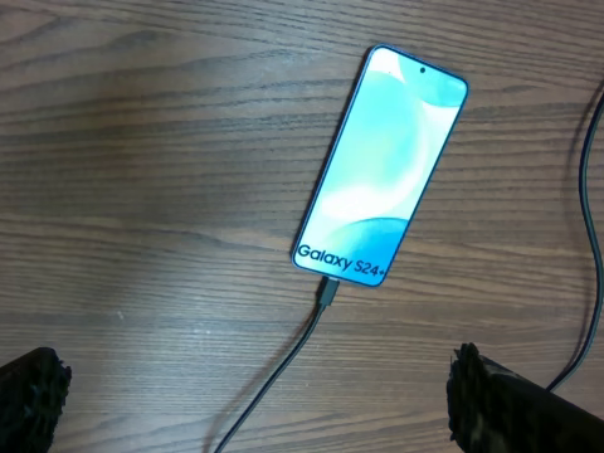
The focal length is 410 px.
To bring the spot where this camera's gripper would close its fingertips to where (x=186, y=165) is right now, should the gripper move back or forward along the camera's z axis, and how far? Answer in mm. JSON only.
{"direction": "forward", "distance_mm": 174}

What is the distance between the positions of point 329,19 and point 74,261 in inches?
9.24

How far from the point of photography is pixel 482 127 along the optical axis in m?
0.311

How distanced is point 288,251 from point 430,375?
0.184 metres

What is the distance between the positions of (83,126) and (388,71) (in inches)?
7.87

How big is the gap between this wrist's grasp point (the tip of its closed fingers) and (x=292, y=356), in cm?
24.8

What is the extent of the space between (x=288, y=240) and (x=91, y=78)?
6.66 inches

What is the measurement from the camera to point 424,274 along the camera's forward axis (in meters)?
0.340

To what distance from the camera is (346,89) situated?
27.9cm

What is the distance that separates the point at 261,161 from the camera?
280 millimetres

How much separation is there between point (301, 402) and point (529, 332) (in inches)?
8.43

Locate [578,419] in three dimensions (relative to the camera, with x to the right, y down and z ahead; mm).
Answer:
(43, 31, 68)

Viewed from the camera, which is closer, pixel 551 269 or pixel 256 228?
pixel 256 228

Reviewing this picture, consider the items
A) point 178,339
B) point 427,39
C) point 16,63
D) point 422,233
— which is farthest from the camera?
point 422,233

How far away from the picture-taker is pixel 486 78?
0.983 feet

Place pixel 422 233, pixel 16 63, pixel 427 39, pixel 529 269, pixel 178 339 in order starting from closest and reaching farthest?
pixel 16 63 < pixel 427 39 < pixel 178 339 < pixel 422 233 < pixel 529 269

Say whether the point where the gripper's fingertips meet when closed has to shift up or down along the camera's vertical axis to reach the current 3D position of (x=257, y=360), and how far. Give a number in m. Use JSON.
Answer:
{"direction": "down", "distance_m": 0.075}

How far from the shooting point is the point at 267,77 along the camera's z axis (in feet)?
0.866

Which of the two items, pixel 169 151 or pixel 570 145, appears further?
pixel 570 145

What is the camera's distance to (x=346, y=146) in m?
0.284

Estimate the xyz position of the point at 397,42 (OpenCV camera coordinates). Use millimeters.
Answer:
(62, -122, 277)

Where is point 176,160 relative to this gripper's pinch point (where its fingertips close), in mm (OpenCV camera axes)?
(-74, -78, 171)

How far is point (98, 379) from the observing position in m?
0.301

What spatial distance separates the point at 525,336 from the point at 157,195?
1.121 ft

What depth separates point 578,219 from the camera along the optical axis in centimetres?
35.7

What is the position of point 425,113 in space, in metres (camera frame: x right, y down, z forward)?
(0.084, -0.077, 0.288)

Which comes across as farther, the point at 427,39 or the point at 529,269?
the point at 529,269
